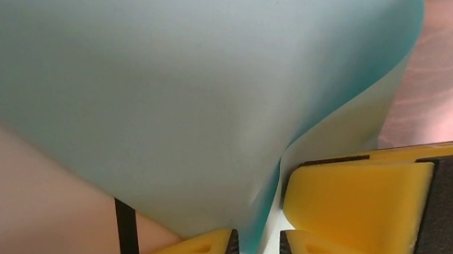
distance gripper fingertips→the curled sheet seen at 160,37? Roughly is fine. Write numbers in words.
Six centimetres
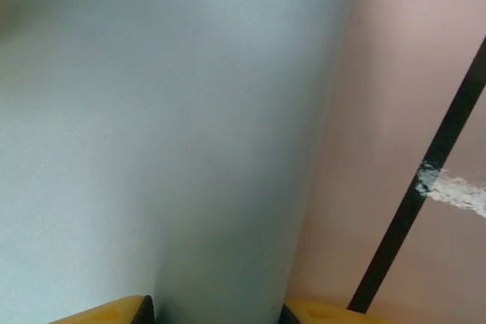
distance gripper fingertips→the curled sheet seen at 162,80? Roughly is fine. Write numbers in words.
Six centimetres
